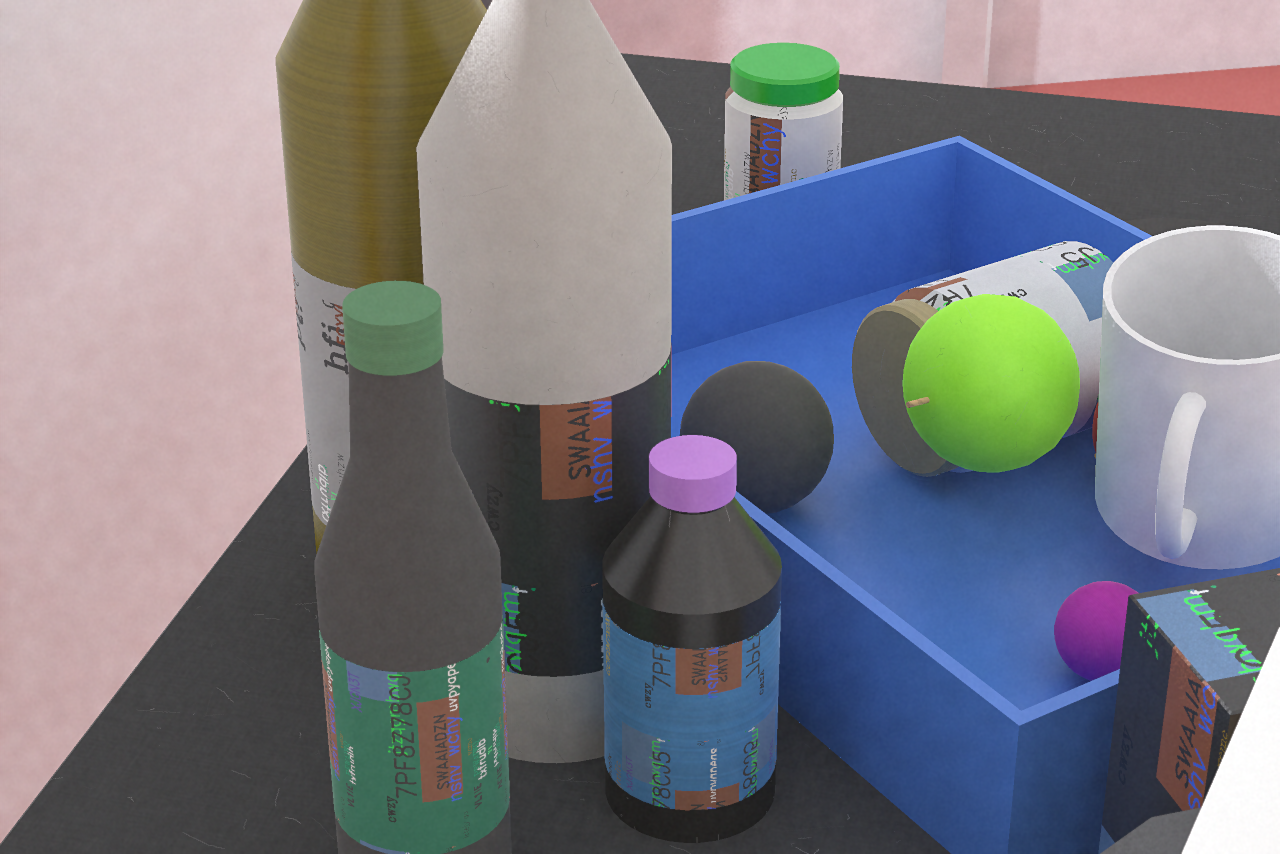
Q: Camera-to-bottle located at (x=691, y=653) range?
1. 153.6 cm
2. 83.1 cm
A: 2.
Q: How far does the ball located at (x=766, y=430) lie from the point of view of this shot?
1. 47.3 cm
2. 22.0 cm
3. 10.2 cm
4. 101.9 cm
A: 4.
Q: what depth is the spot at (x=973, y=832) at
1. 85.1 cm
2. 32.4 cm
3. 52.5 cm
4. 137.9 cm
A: 1.
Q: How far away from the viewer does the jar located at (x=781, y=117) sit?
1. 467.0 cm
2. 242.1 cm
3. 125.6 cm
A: 3.
